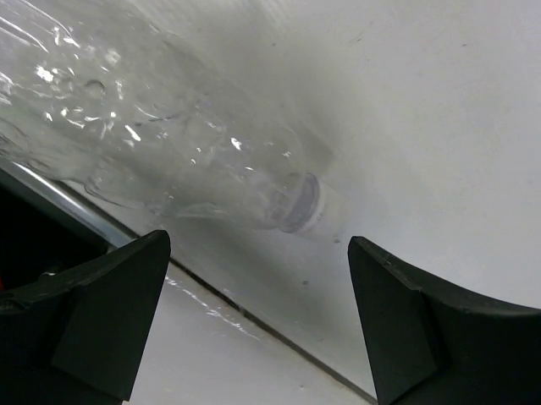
### In this picture, how far from the camera is point (530,167), in inches?
Roughly 8.2 in from the viewpoint.

### distance from camera to point (229,148), in inches?
It's roughly 7.1 in from the lens.

### Okay, point (423,384) versus point (237,119): which one's closer to the camera?
point (423,384)

### Of the two, point (118,85) and point (445,365), which one is farther back?
It's point (118,85).

### Tell me the distance from the viewpoint to point (241,283). (Unit: inches)
8.9 in from the camera.

### Estimate the distance that separates point (241,283) and point (229,148). (Unit: inches)
Straight line: 3.8 in.

### Point (445,365) and point (530,167): distance, in inches?
Estimated: 7.8 in.

### I'd like to know the distance between point (237,119) and point (423,384). (Unit: inches)
It comes to 5.6 in.

